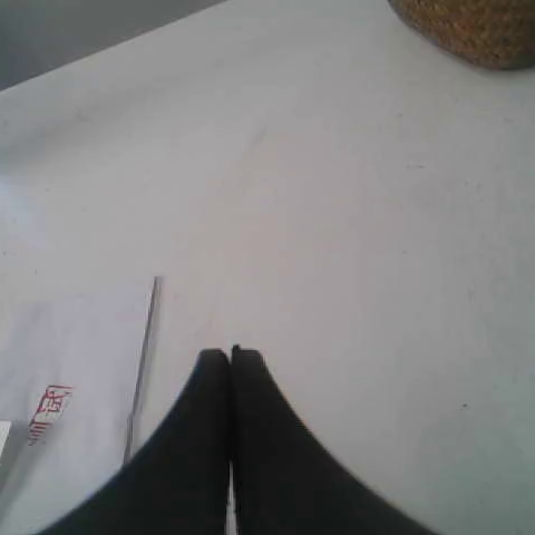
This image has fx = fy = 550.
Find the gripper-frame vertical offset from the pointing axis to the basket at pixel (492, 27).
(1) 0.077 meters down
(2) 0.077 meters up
(2) 0.077 meters up
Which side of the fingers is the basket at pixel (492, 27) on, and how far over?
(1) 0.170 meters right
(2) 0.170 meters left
(1) 0.170 meters right
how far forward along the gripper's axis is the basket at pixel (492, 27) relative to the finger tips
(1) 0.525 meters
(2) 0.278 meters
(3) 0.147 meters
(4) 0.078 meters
(2) 0.278 meters
